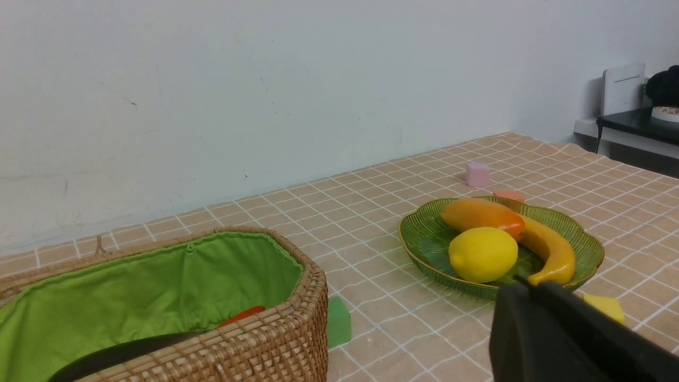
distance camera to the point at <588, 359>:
86 millimetres.
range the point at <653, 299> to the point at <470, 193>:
350 millimetres.
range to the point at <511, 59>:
1108 millimetres.
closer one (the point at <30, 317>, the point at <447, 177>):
The point at <30, 317>.
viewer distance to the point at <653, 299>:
571 millimetres.
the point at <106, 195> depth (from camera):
713 millimetres.
